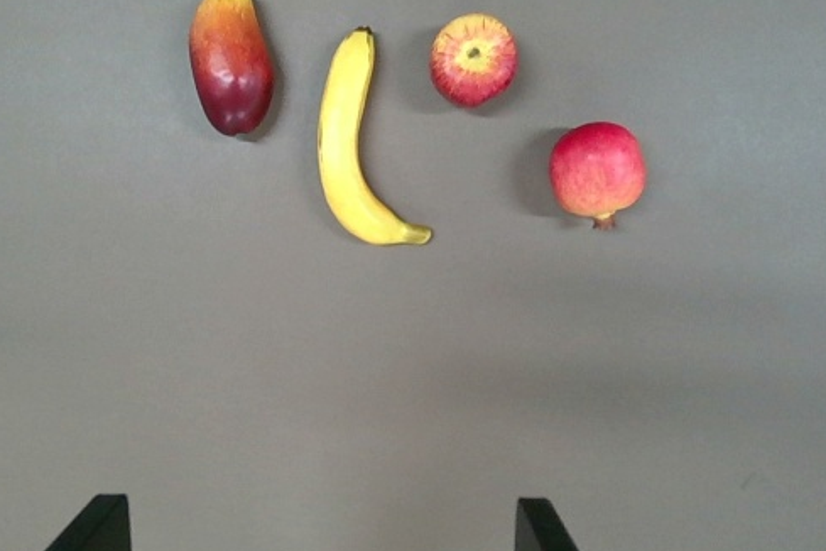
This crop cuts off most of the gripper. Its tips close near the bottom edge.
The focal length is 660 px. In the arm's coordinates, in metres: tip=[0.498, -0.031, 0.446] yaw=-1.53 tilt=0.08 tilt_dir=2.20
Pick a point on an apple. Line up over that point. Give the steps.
Apple: pixel (472, 56)
Where the gripper would land: (385, 286)
Error right in the picture ≈ 0.073 m
Error up in the picture ≈ 0.191 m
Picture right, in the arm's axes = (cos(yaw), sin(yaw)) = (cos(-1.53), sin(-1.53)) = (0.041, -0.999)
Picture up, in the arm's axes = (-sin(yaw), cos(yaw)) = (0.999, 0.041)
Move = error right · picture right + error up · picture up = 0.073 · (0.041, -0.999) + 0.191 · (0.999, 0.041) = (0.194, -0.065) m
Goal = tip + move = (0.498, -0.031) + (0.194, -0.065) = (0.692, -0.096) m
Distance to move = √(0.194² + (-0.065)²) = 0.205 m
Lined up to begin with (within 0.02 m)? 0.205 ≥ 0.02, so no
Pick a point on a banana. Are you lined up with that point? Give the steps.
Banana: pixel (355, 208)
Where the gripper would land: (385, 286)
Error right in the picture ≈ -0.024 m
Error up in the picture ≈ 0.073 m
Picture right, in the arm's axes = (cos(yaw), sin(yaw)) = (cos(-1.53), sin(-1.53)) = (0.041, -0.999)
Picture up, in the arm's axes = (-sin(yaw), cos(yaw)) = (0.999, 0.041)
Move = error right · picture right + error up · picture up = -0.024 · (0.041, -0.999) + 0.073 · (0.999, 0.041) = (0.072, 0.027) m
Goal = tip + move = (0.498, -0.031) + (0.072, 0.027) = (0.570, -0.004) m
Distance to move = √(0.072² + 0.027²) = 0.077 m
Lined up (within 0.02 m)? 0.077 ≥ 0.02, so no
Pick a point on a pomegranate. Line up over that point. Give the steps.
Pomegranate: pixel (597, 163)
Where the gripper would land: (385, 286)
Error right in the picture ≈ 0.170 m
Error up in the picture ≈ 0.106 m
Picture right, in the arm's axes = (cos(yaw), sin(yaw)) = (cos(-1.53), sin(-1.53)) = (0.041, -0.999)
Picture up, in the arm's axes = (-sin(yaw), cos(yaw)) = (0.999, 0.041)
Move = error right · picture right + error up · picture up = 0.170 · (0.041, -0.999) + 0.106 · (0.999, 0.041) = (0.113, -0.165) m
Goal = tip + move = (0.498, -0.031) + (0.113, -0.165) = (0.611, -0.196) m
Distance to move = √(0.113² + (-0.165)²) = 0.200 m
Lined up to begin with (within 0.02 m)? 0.200 ≥ 0.02, so no
